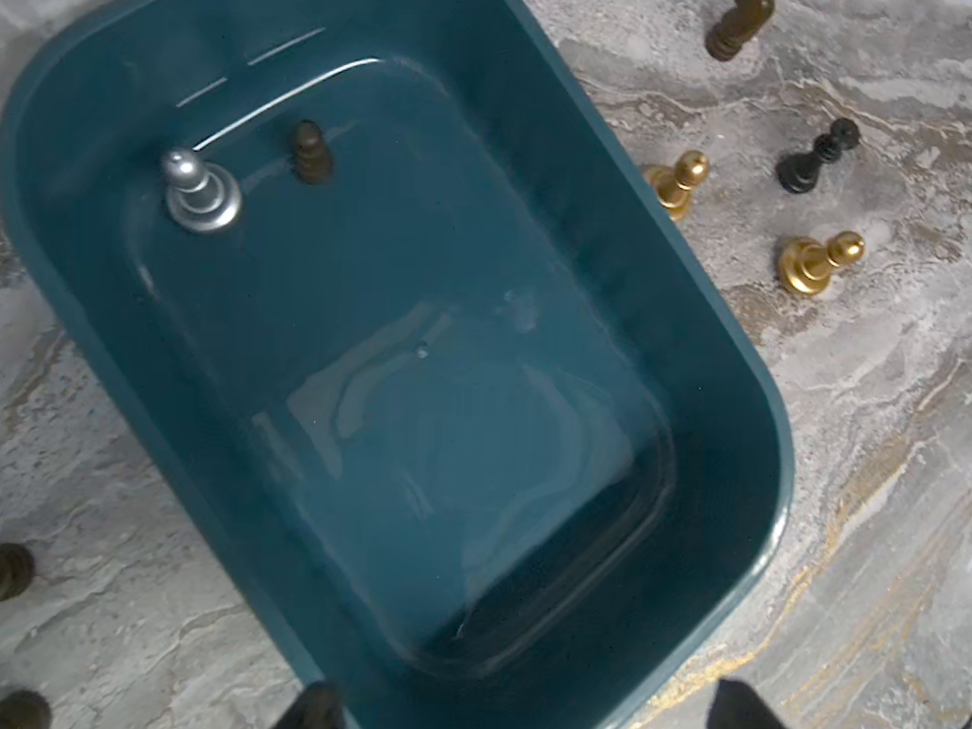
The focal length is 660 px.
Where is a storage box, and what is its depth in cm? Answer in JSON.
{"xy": [766, 402], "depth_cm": 21.4}
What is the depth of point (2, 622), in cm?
21.3
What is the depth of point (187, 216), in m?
0.233
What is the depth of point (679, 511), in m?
0.254
